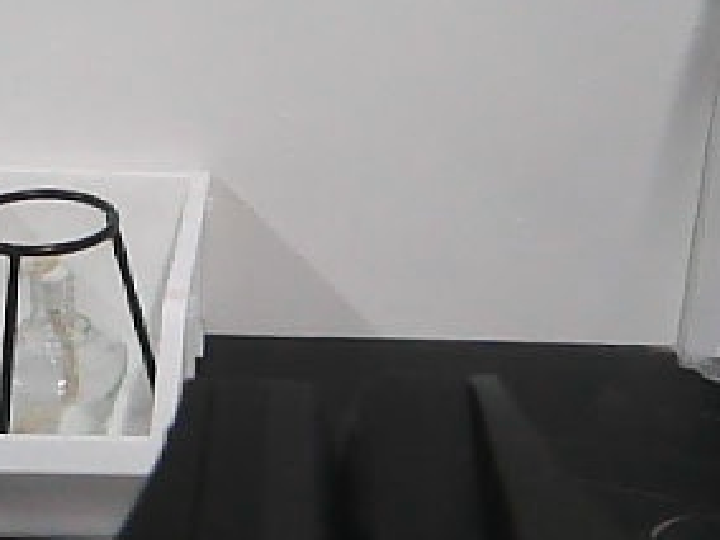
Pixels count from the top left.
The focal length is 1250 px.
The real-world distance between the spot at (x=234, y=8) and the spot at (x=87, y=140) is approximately 124 mm.
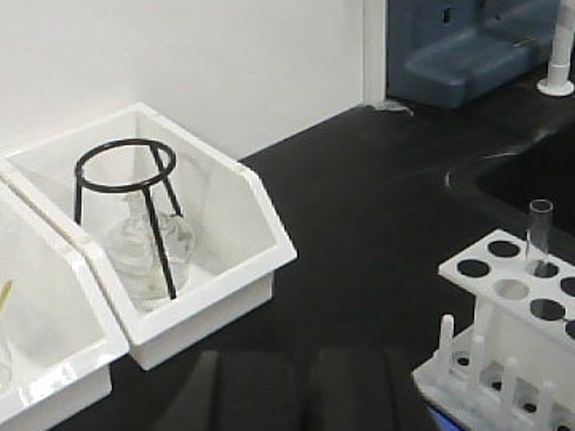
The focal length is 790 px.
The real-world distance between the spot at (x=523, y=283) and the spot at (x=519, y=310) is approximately 29 mm.
